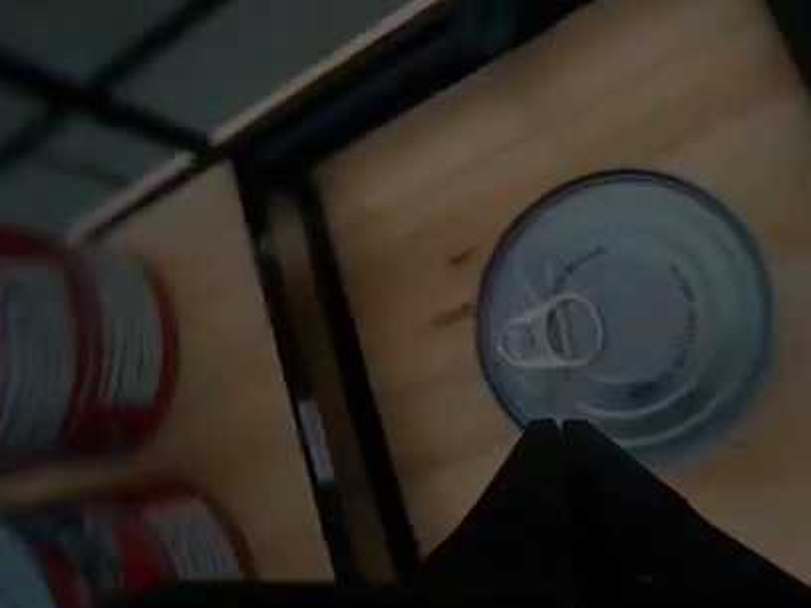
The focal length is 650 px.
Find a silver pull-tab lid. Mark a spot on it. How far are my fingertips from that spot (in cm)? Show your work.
Where the fingertips would meet: at (558, 439), depth ≈ 10.9 cm
Silver pull-tab lid: at (627, 336), depth ≈ 18.2 cm
Forward = object depth - fingertip depth = 18.2 - 10.9 = 7.3 cm
Right of the fingertips ≈ 2.6 cm
Down from the fingertips ≈ -1.6 cm
Distance = √(forward² + right² + down²) = √(7.3² + 2.6² + (-1.6)²) = 7.9 cm
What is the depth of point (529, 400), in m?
0.196
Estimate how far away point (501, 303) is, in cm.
20.1
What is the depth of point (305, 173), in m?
0.271
